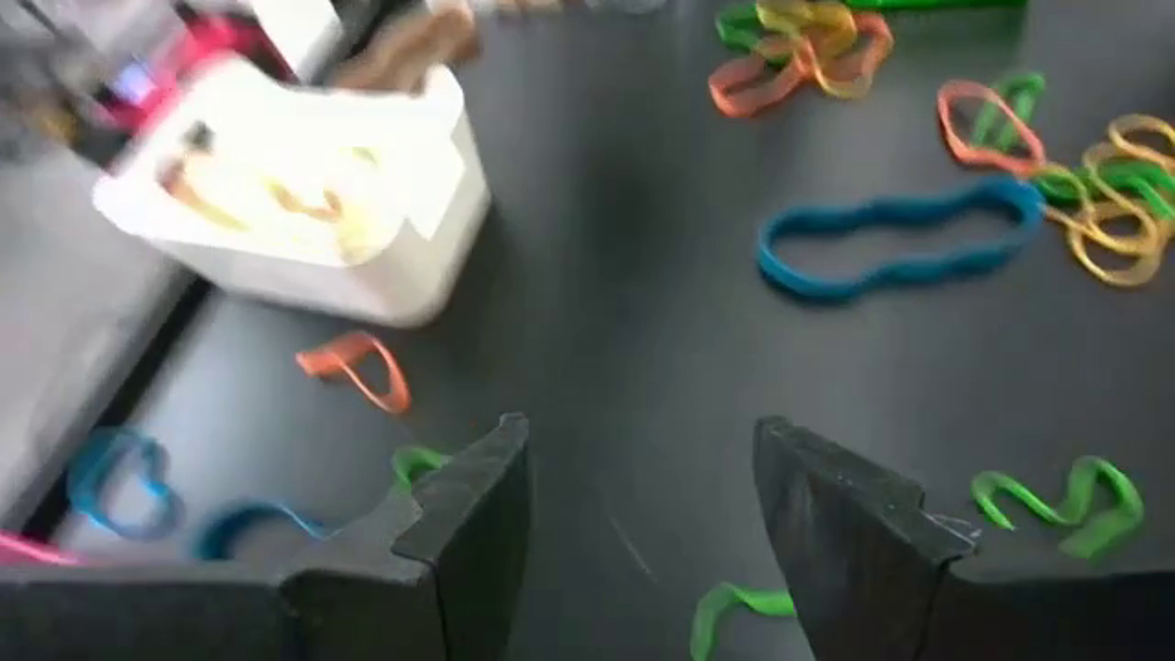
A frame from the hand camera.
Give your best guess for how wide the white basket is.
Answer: 14.6 cm
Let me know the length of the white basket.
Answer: 22.3 cm
